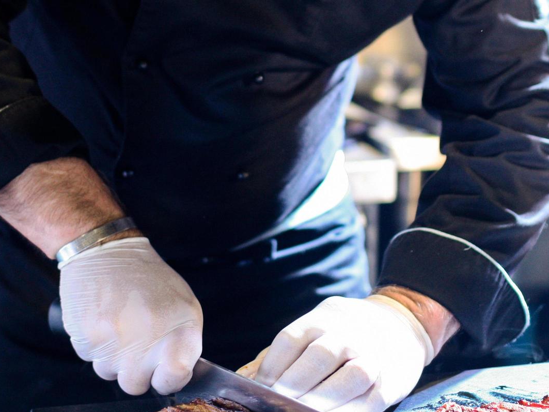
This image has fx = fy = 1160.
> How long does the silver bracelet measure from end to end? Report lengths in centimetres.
8.0 cm
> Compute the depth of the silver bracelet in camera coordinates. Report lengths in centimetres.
107.9 cm
